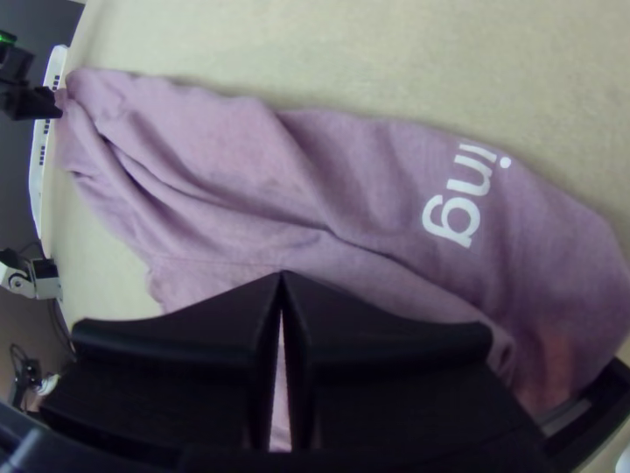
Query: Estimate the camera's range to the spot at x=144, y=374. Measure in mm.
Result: About 37 mm
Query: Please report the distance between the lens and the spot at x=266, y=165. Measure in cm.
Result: About 11.3 cm
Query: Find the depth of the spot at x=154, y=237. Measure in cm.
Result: About 15.7 cm
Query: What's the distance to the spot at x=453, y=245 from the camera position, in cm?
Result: About 8.1 cm
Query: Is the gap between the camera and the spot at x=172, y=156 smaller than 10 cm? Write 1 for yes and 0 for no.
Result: 0
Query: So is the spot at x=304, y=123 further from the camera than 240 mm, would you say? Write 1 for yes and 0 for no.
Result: 0
